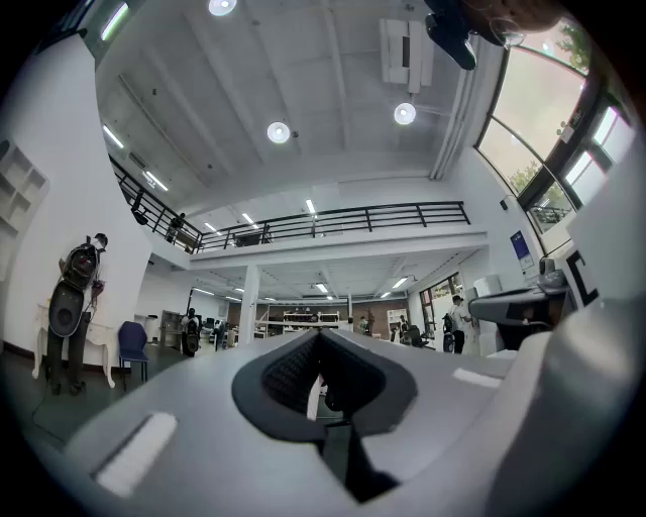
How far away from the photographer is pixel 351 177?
163.73 inches

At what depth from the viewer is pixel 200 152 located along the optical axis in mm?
4092

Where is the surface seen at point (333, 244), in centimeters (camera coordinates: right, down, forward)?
(28.5, -20.9, 302.7)

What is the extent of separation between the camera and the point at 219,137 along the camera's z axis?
3.85 metres

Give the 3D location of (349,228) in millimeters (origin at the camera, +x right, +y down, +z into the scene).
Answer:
(691, -606, 3392)

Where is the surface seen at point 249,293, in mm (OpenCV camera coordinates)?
(-1478, 812, 3024)

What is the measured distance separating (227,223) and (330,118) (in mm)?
6782

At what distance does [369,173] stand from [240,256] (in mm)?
4237

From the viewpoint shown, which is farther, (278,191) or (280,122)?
(278,191)

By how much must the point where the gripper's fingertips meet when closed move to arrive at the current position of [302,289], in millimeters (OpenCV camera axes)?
(-718, 1366, 6101)

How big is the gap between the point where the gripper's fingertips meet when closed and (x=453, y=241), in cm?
377.4

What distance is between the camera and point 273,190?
14.887 ft

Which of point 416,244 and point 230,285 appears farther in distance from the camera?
point 230,285

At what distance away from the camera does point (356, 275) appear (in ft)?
15.52

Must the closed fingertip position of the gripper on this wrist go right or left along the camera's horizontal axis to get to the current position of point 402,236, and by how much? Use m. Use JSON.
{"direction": "right", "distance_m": 1.641}

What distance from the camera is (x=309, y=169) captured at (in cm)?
453.2

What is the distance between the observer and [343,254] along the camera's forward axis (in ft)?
9.74

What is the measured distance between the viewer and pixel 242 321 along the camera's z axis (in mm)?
2808

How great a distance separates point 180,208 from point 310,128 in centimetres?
672.9

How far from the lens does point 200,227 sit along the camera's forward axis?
725.9 centimetres

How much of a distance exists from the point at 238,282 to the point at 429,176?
764.2 cm

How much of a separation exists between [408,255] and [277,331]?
7.65 metres

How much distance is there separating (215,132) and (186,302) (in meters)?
6.05

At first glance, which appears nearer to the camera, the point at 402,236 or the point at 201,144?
the point at 402,236

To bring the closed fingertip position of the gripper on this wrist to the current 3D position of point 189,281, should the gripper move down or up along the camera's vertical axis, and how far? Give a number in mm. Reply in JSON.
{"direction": "down", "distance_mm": 922}
